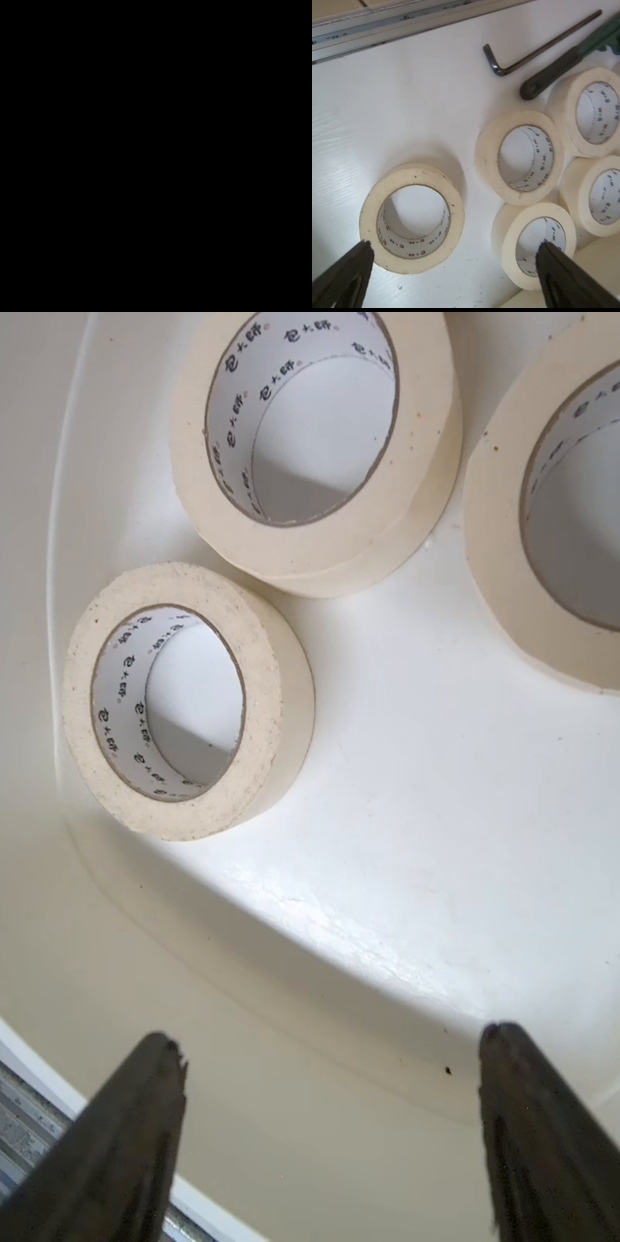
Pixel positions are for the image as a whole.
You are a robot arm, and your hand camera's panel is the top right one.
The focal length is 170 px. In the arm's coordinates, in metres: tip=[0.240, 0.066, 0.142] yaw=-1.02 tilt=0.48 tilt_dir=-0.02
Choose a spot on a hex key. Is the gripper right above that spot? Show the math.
Hex key: pixel (548, 46)
Where the gripper would land: (426, 186)
Gap right in the image ≈ 0.174 m
Gap up in the image ≈ 0.184 m
Image right, in the arm's axes = (cos(yaw), sin(yaw)) = (cos(-1.02), sin(-1.02)) = (0.523, -0.852)
Image up, in the arm's axes = (-sin(yaw), cos(yaw)) = (0.852, 0.523)
Move = gap right · image right + gap up · image up = 0.174 · (0.523, -0.852) + 0.184 · (0.852, 0.523) = (0.248, -0.052) m
New position = tip + move = (0.240, 0.066) + (0.248, -0.052) = (0.488, 0.014) m
Length of the move = √(0.248² + (-0.052)²) = 0.253 m
Lined up (within 0.02 m)? 0.253 ≥ 0.02, so no
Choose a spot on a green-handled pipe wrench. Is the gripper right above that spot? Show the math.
Green-handled pipe wrench: pixel (583, 50)
Where the gripper would land: (426, 186)
Gap right in the image ≈ 0.229 m
Gap up in the image ≈ 0.181 m
Image right, in the arm's axes = (cos(yaw), sin(yaw)) = (cos(-1.02), sin(-1.02)) = (0.523, -0.852)
Image up, in the arm's axes = (-sin(yaw), cos(yaw)) = (0.852, 0.523)
Move = gap right · image right + gap up · image up = 0.229 · (0.523, -0.852) + 0.181 · (0.852, 0.523) = (0.274, -0.100) m
New position = tip + move = (0.240, 0.066) + (0.274, -0.100) = (0.514, -0.034) m
Length of the move = √(0.274² + (-0.100)²) = 0.292 m
Lined up (within 0.02 m)? 0.292 ≥ 0.02, so no
